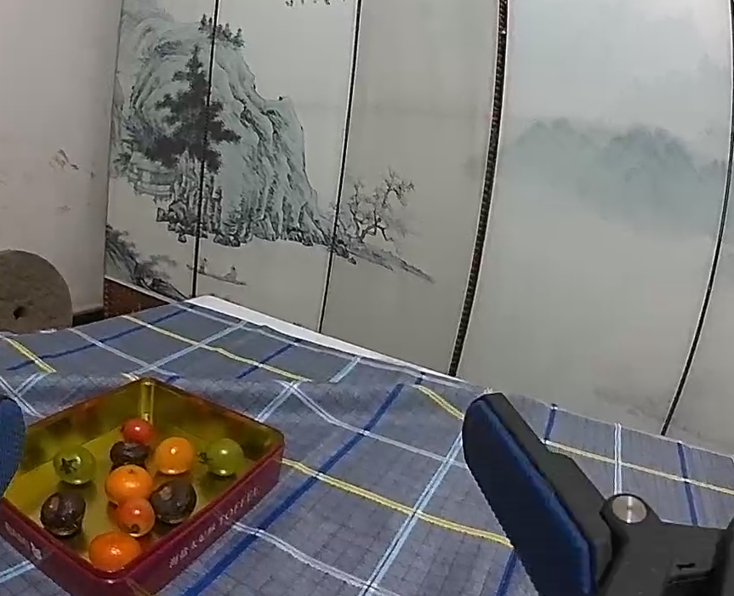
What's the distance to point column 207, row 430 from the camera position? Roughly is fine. 20 inches.
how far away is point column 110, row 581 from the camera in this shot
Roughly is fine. 10 inches.
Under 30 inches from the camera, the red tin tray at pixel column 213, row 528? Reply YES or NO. YES.
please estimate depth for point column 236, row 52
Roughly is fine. 57 inches.
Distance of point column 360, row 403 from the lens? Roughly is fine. 25 inches.
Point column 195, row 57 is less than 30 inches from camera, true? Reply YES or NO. NO.
